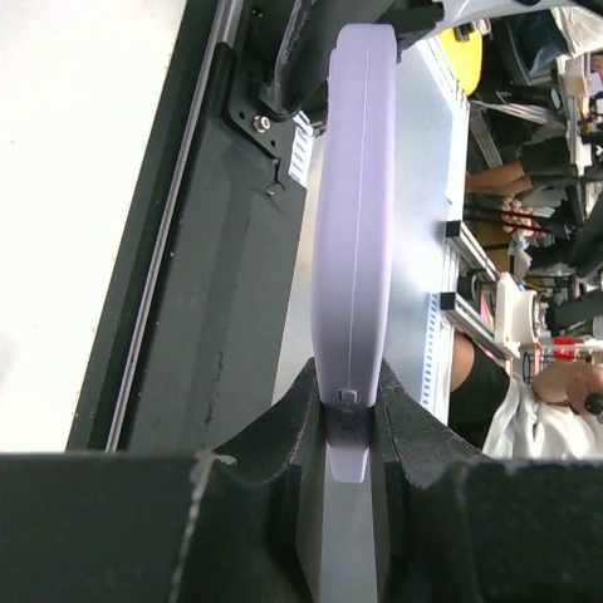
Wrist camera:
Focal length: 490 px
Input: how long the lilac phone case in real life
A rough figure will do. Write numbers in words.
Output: one hundred six millimetres
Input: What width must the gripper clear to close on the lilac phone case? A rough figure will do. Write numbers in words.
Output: twelve millimetres
